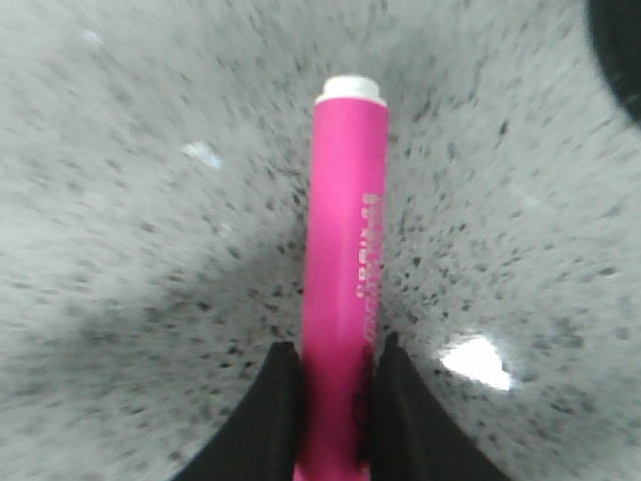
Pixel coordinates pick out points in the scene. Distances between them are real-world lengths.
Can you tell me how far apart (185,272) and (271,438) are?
0.07m

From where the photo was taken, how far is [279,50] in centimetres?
14.0

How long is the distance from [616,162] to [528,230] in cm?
2.6

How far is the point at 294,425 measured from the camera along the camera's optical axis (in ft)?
0.28

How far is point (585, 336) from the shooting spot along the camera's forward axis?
138 millimetres

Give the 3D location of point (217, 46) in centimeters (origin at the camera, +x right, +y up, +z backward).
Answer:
(-2.4, 4.6, -14.0)

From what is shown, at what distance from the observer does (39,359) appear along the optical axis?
0.14 metres

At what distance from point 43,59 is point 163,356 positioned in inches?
2.99

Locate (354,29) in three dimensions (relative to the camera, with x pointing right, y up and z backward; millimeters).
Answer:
(8, 50, -140)

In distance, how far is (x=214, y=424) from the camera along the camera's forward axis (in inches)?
5.55

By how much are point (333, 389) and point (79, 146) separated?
85 millimetres

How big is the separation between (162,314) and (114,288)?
0.01 metres

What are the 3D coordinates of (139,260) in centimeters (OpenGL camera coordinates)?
(-4.2, -0.5, -14.2)

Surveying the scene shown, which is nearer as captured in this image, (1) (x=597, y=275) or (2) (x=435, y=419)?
(2) (x=435, y=419)

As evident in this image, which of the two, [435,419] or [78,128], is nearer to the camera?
[435,419]

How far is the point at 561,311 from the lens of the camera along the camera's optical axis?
13.9 centimetres

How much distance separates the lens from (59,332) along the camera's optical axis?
142 millimetres

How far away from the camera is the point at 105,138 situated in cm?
14.2

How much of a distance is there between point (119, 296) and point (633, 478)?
127 mm

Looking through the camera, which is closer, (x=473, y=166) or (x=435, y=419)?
(x=435, y=419)

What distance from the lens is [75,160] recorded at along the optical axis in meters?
0.14
